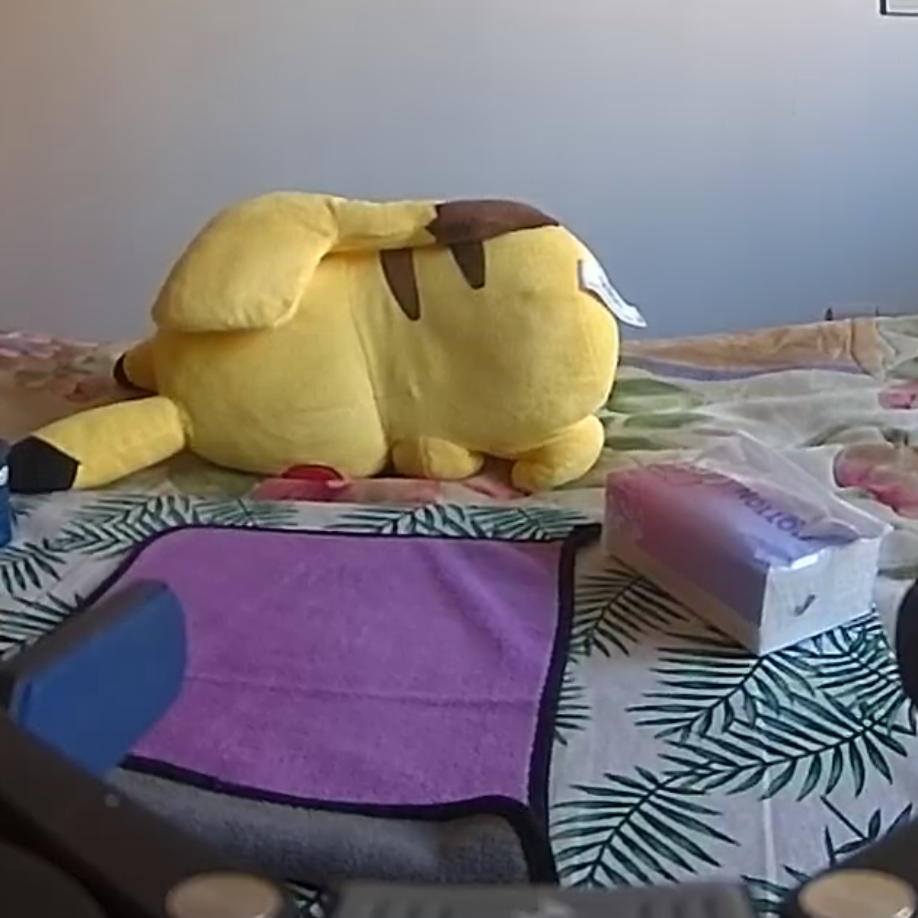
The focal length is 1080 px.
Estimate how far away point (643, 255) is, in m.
1.80
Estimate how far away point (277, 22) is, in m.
1.76
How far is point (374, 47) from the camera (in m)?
1.76
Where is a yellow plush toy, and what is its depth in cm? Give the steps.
Pixel: (319, 329)
Edge pixels: (326, 197), (326, 466)
Apparent span = 466 - 197 = 269 px
Physical span ≈ 21.0 cm
Depth = focal length × physical span / apparent span = 1080 × 21.0 / 269 = 84.3 cm
